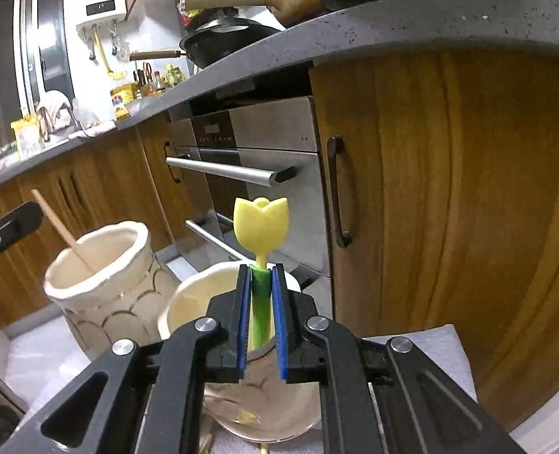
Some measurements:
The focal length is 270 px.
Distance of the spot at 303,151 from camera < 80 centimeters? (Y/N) Y.
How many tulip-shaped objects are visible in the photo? There is one tulip-shaped object visible.
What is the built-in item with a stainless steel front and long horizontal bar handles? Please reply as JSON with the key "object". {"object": "oven"}
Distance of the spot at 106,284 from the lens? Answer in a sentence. The distance from the camera to the spot at 106,284 comes out to 11.2 centimeters.
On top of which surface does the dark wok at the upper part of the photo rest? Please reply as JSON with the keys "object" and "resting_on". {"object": "dark wok", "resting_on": "grey countertop"}
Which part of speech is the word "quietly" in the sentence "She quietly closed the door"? The word "quietly" is an adverb in that sentence.
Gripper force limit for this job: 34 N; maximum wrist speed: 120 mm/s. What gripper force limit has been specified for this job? The specified gripper force limit is 34 N.
